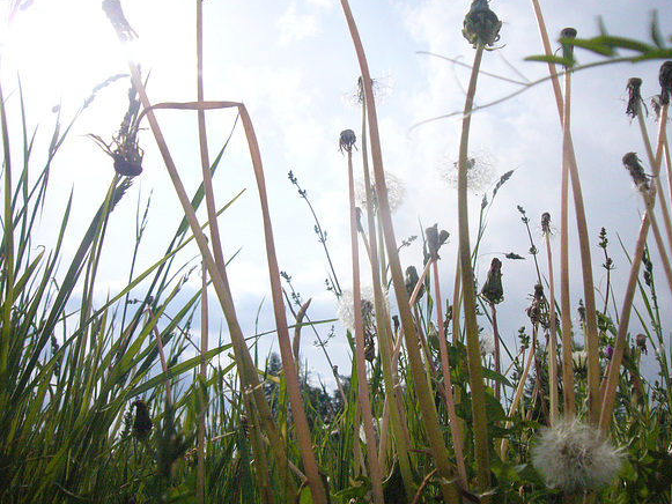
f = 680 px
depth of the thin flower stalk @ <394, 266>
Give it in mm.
266 millimeters

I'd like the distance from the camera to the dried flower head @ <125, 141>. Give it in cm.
27.6 centimeters

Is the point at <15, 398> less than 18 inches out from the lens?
yep

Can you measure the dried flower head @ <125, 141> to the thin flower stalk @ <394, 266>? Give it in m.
0.121 meters

